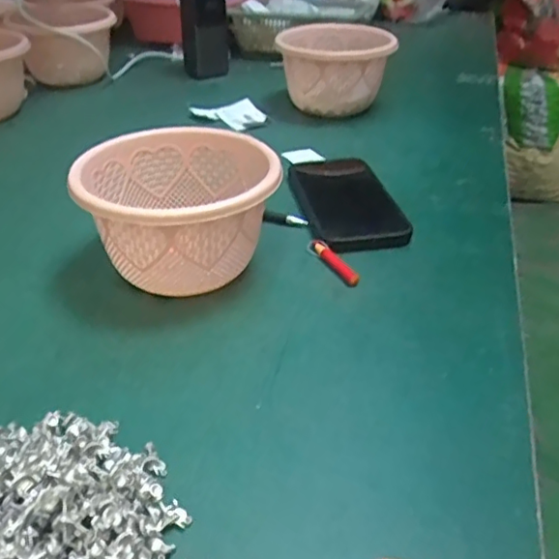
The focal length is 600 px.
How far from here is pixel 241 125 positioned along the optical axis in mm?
696

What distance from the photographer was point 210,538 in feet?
0.941

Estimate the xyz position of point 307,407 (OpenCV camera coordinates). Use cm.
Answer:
(1.6, 7.6, 35.9)

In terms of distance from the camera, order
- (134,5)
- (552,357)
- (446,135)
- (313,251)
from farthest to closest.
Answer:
(552,357) > (134,5) > (446,135) > (313,251)

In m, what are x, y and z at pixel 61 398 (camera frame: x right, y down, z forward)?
(-0.130, 0.071, 0.360)

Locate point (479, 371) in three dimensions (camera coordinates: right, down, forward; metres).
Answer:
(0.126, 0.058, 0.383)

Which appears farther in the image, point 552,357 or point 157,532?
point 552,357

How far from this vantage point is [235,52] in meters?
0.880

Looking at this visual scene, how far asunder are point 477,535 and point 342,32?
610 mm

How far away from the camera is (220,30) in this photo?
0.814 metres

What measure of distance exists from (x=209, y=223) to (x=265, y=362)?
0.316ft

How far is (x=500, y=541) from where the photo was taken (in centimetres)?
29.2

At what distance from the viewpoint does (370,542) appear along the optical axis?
11.53 inches

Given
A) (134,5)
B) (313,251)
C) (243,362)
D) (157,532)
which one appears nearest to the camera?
(157,532)

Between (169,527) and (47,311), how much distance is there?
196mm

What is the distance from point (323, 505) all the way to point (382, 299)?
0.590 feet

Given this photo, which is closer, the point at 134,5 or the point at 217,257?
the point at 217,257

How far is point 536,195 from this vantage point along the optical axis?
2139mm

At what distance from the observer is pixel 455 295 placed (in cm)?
45.4

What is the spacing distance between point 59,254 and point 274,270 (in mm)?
170

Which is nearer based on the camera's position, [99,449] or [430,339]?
[99,449]

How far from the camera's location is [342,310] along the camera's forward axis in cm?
43.3

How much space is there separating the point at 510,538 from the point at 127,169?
1.172 feet
